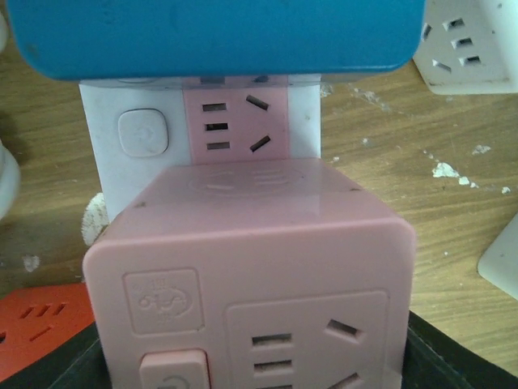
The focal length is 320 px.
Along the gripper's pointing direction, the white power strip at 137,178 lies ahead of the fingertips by 4.8 cm.
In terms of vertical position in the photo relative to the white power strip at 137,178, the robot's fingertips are further down.
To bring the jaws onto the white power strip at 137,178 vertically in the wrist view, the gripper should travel 2.4 cm up.
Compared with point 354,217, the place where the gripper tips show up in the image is lower.
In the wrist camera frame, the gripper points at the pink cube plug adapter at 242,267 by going up.
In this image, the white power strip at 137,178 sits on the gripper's left.
